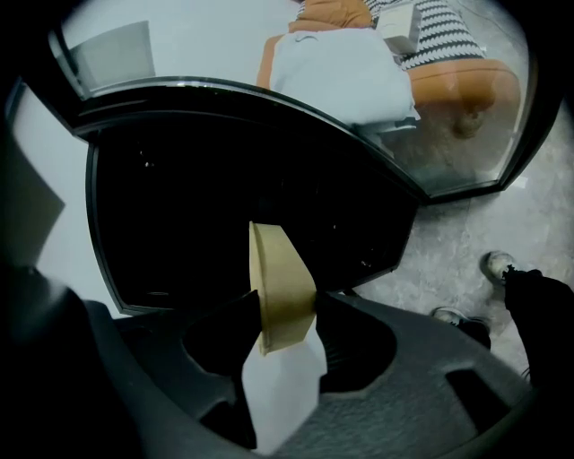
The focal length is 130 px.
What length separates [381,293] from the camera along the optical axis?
65.4 centimetres

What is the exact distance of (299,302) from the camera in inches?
3.65

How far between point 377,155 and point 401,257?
616 mm

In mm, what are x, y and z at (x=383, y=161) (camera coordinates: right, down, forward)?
(203, -139, 237)

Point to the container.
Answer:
(279, 277)

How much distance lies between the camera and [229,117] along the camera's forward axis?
0.121m

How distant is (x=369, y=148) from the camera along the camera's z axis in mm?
207

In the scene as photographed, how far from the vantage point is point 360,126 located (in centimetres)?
19.8

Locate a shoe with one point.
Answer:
[498, 264]

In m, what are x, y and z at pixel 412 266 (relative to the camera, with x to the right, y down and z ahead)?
(0.632, 0.203, 0.532)

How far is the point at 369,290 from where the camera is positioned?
0.723 meters

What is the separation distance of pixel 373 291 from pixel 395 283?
5.90 inches

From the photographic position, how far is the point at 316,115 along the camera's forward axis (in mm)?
149

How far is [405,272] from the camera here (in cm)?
55.7
